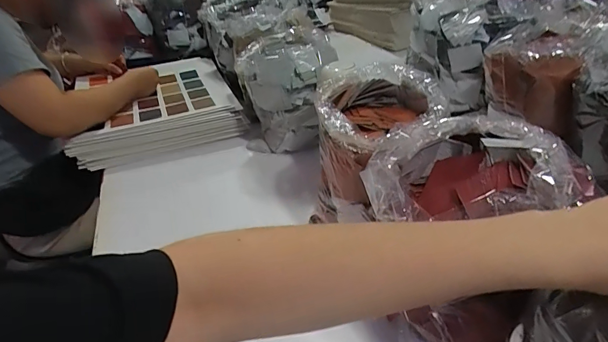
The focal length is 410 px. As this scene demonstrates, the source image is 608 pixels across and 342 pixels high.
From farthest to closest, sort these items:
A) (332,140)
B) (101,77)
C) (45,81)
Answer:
(101,77) > (45,81) > (332,140)

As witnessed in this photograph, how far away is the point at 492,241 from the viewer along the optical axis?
25.1 cm

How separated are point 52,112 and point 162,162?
24.0 centimetres

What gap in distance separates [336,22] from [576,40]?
129.1 cm

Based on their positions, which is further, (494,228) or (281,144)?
(281,144)

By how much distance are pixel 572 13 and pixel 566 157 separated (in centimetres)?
127.1

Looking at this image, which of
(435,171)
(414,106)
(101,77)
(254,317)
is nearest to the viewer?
(254,317)

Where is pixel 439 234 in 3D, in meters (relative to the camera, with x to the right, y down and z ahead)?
(0.084, 0.039, 0.253)

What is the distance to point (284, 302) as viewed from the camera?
9.28 inches

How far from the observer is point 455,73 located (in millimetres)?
867

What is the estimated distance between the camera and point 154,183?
34.09 inches

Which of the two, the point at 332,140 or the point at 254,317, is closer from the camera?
the point at 254,317

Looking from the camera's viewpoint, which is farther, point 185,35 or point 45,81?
point 185,35

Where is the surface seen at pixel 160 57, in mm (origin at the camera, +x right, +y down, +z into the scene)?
(-461, -364, 1304)

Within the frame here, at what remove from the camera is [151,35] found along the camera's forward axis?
4.576 ft

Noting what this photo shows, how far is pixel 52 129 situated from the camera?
0.856 m

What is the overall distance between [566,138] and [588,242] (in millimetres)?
535

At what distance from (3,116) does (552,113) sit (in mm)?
1040

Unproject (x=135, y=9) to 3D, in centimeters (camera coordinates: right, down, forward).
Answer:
(-55.7, -53.3, 133.7)

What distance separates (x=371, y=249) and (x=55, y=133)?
0.851 metres

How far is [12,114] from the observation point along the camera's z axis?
82.7 cm

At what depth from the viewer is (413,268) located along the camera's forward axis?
0.800 ft

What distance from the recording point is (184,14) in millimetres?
1294
